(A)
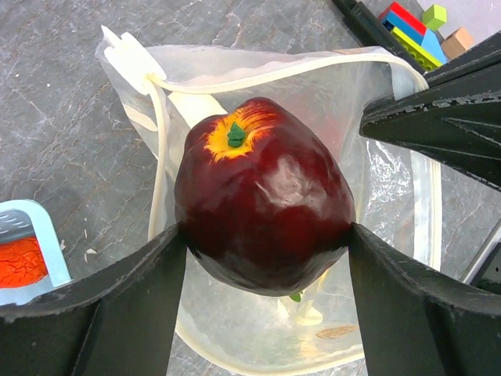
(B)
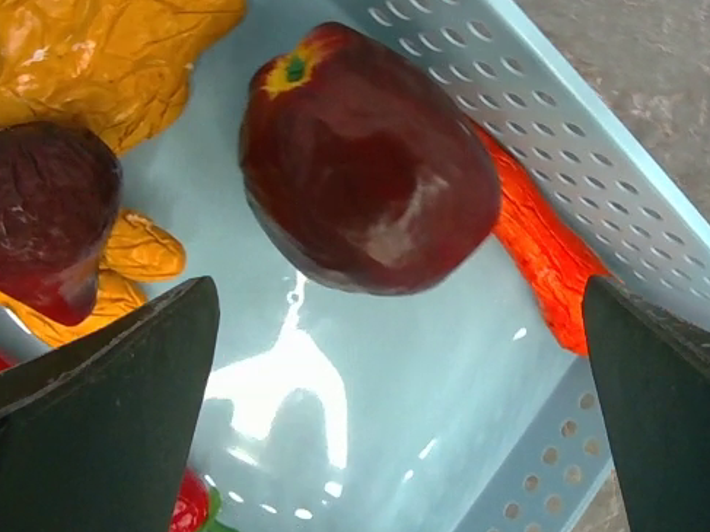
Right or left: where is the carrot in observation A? left
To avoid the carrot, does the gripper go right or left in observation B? left
